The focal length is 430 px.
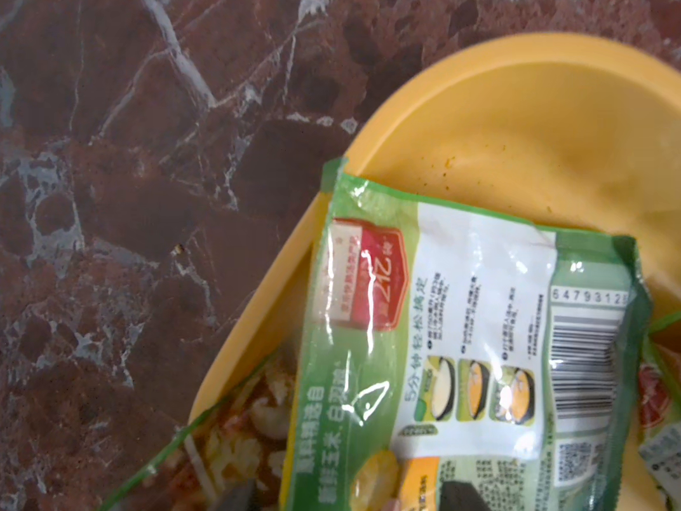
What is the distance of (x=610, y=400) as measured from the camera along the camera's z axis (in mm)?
145

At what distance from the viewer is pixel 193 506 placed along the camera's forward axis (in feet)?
0.333

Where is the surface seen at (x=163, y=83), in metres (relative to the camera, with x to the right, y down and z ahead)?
(-0.071, -0.064, 0.174)

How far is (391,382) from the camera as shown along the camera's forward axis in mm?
104

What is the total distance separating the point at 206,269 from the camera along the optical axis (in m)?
0.179

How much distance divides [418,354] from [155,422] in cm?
13.8

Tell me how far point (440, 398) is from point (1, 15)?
222 mm

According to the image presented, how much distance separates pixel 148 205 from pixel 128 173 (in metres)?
0.015

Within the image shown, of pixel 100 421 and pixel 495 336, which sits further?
pixel 100 421

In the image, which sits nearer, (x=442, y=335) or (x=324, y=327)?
(x=324, y=327)

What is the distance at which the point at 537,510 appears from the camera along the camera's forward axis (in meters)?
0.133

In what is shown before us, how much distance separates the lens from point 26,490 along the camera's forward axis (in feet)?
0.669

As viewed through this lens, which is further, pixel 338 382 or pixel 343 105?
pixel 343 105

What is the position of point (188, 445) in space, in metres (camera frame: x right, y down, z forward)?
(-0.037, 0.044, 0.105)

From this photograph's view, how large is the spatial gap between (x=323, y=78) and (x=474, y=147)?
62 millimetres

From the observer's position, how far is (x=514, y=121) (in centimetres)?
12.7

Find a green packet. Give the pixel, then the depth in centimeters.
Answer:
(465, 314), 12.4 centimeters

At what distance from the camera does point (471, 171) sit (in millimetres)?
154
